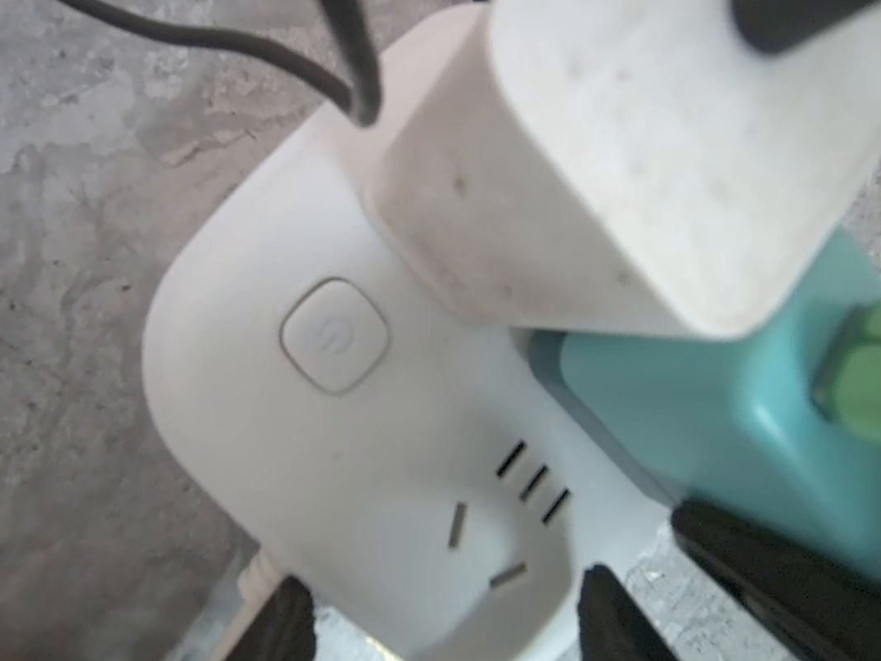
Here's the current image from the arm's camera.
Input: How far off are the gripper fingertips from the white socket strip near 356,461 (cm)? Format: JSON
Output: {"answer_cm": 2.8}
